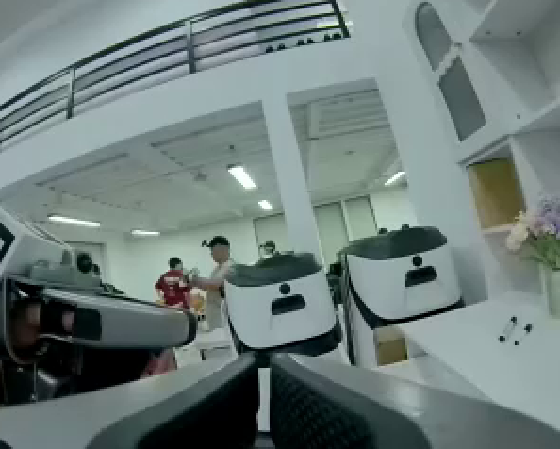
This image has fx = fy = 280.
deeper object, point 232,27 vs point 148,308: point 232,27
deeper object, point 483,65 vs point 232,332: point 232,332
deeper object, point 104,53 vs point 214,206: point 214,206
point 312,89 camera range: 2.26 m
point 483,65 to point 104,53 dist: 3.52 m
